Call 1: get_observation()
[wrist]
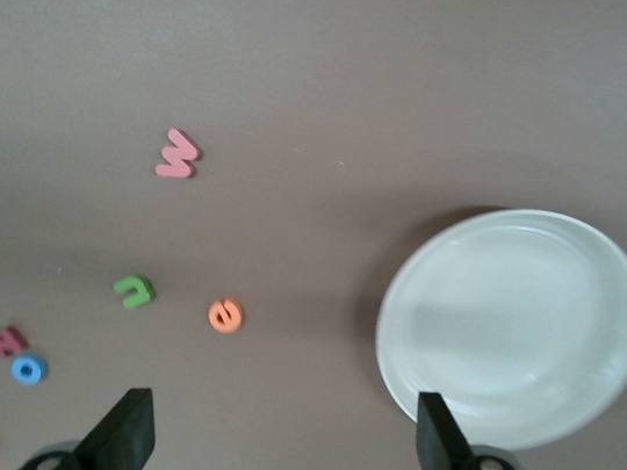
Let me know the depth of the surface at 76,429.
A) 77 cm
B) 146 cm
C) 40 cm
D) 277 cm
C
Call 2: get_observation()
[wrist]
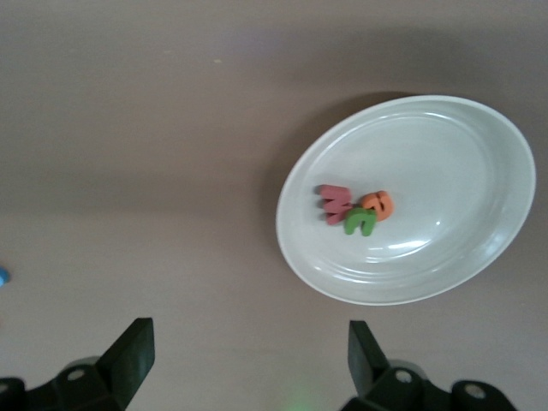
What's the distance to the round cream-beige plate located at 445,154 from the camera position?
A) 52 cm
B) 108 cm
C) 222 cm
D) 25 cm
D
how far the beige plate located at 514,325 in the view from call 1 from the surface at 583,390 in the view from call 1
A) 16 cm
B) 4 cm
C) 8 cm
C
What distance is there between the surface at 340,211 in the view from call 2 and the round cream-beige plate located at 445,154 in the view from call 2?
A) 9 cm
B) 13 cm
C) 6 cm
A
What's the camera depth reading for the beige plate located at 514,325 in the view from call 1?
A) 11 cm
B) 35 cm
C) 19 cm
B
